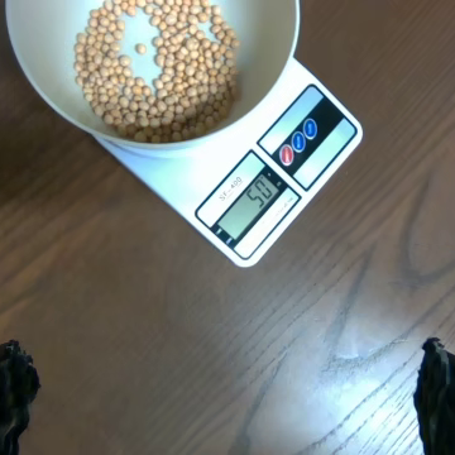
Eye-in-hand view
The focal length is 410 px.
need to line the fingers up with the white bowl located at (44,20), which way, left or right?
left
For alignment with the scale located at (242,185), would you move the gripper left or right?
right
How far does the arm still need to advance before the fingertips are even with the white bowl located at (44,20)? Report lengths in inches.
roughly 8.3 inches
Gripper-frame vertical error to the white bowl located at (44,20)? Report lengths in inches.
3.0 inches up
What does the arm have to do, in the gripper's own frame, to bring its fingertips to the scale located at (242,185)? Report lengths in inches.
0.4 inches right / 1.4 inches down / 8.9 inches forward
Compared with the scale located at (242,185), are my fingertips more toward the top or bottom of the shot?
bottom
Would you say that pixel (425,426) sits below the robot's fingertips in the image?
yes
